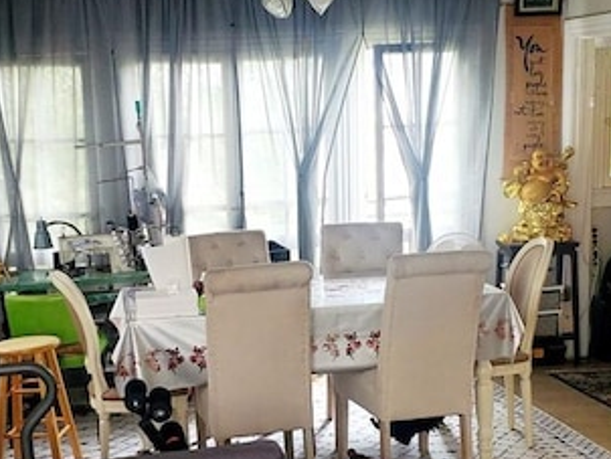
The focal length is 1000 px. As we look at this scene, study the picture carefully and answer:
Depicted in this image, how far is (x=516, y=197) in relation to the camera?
6.02 meters

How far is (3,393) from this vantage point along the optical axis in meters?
4.39

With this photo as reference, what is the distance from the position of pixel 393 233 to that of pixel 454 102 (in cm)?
130

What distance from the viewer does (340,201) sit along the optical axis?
20.0 ft

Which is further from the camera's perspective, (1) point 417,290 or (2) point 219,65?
(2) point 219,65

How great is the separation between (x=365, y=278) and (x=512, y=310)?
81 centimetres

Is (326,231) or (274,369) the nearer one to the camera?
(274,369)

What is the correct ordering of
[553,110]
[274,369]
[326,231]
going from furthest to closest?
1. [553,110]
2. [326,231]
3. [274,369]

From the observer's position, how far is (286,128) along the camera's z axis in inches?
234

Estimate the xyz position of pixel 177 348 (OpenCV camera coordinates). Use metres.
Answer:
(-0.53, 0.49, 4.06)

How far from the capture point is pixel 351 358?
416 centimetres

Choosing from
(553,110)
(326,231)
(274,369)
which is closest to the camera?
(274,369)

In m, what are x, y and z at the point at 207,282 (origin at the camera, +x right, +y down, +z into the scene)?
(-0.36, 0.19, 3.66)

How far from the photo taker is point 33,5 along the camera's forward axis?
556cm

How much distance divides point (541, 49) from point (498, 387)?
212 centimetres

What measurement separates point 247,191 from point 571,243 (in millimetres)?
1974

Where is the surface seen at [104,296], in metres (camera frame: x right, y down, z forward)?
(-1.10, 0.37, 5.43)

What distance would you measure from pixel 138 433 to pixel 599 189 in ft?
10.6

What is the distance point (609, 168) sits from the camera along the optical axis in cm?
628

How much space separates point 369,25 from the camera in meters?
6.00

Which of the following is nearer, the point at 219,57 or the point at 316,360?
the point at 316,360

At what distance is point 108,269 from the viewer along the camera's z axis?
217 inches

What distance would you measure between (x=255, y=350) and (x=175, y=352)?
41 cm
